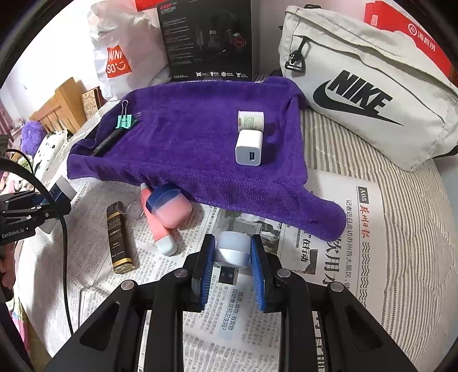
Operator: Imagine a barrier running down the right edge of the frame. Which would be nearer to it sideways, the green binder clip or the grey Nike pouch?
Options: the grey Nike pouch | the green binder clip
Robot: the grey Nike pouch
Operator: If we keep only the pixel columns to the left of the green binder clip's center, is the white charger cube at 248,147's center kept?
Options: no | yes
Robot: no
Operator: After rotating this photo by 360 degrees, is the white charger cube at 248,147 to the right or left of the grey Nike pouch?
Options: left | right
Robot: left
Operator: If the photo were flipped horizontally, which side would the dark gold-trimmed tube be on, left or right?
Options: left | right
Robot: right
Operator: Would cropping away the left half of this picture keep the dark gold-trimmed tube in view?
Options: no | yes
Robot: no
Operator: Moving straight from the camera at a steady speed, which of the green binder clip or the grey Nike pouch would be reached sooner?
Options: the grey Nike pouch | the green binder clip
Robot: the grey Nike pouch
